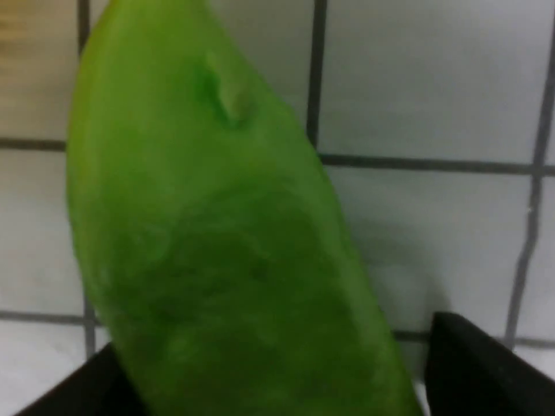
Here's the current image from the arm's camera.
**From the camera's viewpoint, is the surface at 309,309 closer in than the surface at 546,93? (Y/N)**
Y

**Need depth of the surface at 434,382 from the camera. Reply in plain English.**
The surface at 434,382 sits 11.3 cm from the camera.

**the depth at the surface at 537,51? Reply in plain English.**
The surface at 537,51 has a depth from the camera of 11.0 cm.

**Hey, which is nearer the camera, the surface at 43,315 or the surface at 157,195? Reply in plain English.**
Between the surface at 43,315 and the surface at 157,195, the lens is nearest to the surface at 157,195.

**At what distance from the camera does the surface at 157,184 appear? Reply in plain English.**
The distance between the lens and the surface at 157,184 is 7.6 cm.

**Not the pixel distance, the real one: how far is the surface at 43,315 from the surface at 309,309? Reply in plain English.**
The surface at 43,315 and the surface at 309,309 are 7.5 cm apart.

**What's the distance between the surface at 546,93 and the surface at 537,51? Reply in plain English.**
The distance from the surface at 546,93 to the surface at 537,51 is 0.9 cm.

